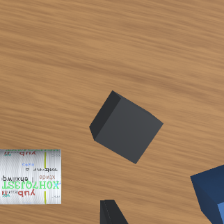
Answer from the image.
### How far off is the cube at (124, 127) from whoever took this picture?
17.9 cm

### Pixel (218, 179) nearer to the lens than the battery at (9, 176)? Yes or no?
no

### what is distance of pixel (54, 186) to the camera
17.5 cm

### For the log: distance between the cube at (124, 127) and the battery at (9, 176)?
7.1 cm

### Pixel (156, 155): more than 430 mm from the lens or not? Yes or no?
no

